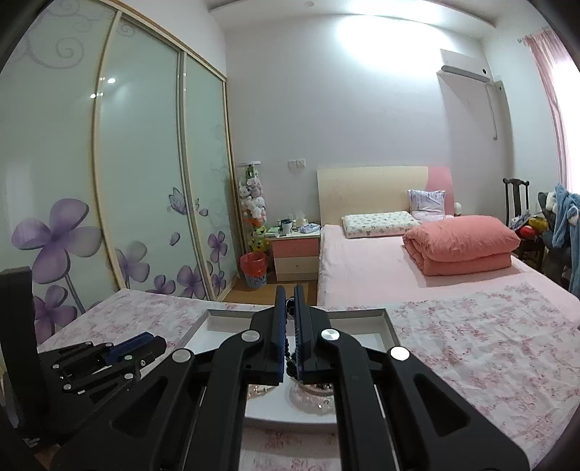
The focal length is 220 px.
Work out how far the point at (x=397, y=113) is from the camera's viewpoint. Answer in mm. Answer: 1878 mm
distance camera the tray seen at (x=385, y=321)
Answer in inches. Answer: 12.8 in
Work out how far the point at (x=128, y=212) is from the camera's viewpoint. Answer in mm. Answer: 970 mm
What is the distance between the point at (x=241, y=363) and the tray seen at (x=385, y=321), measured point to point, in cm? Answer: 32.8 cm
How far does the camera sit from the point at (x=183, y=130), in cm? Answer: 138.9 cm
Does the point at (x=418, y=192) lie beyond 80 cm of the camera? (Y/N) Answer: Y
